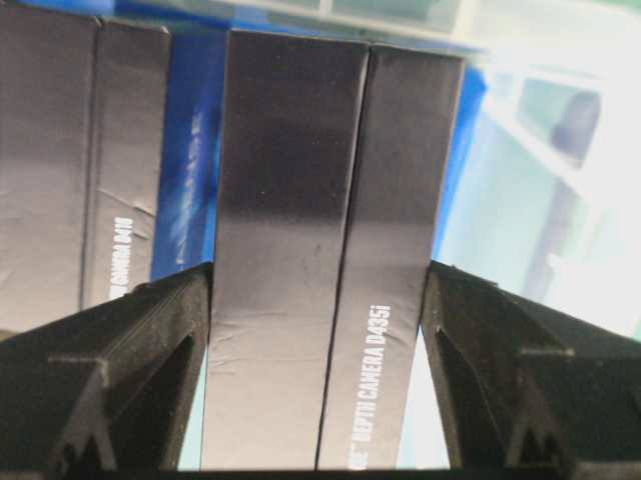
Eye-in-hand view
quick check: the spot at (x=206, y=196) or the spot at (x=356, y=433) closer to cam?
The spot at (x=356, y=433).
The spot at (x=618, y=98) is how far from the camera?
15 centimeters.
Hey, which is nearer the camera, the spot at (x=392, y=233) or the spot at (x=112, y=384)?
The spot at (x=112, y=384).
